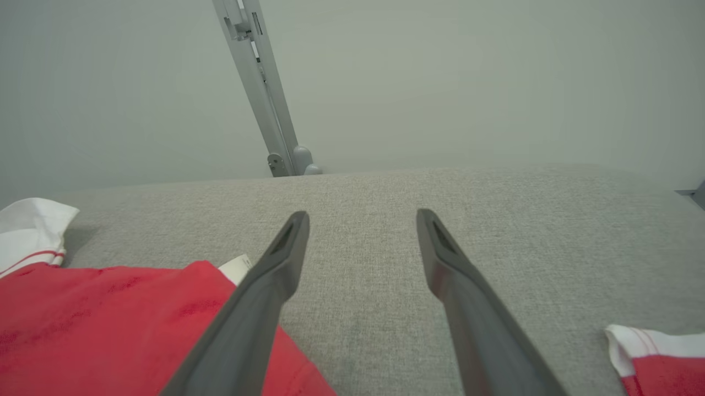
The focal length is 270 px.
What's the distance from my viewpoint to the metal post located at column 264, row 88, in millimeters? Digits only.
539

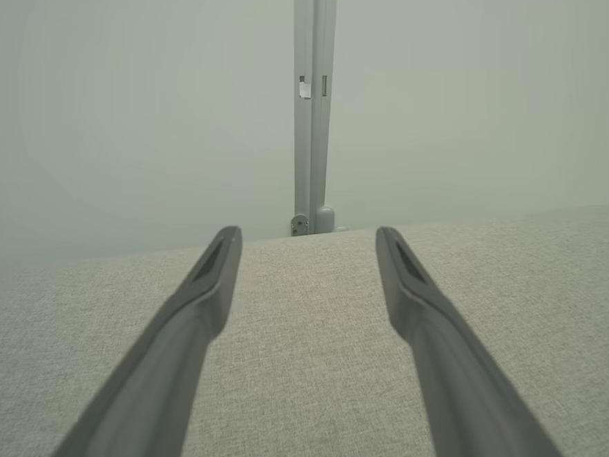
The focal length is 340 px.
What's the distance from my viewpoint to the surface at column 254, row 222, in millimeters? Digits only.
672

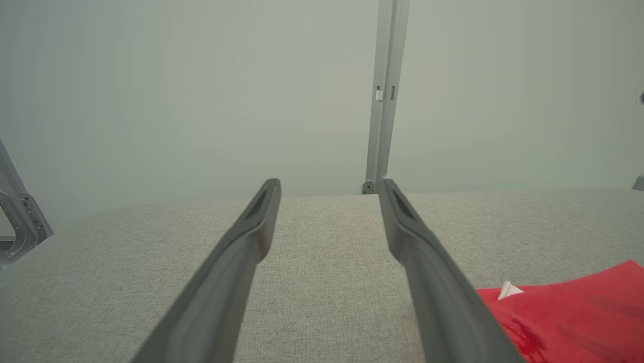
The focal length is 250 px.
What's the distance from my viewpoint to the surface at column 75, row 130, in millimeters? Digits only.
591

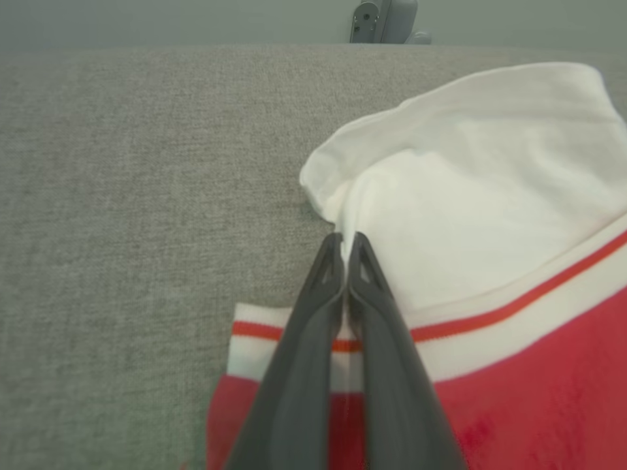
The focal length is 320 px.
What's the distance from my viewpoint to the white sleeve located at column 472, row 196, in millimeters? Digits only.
112

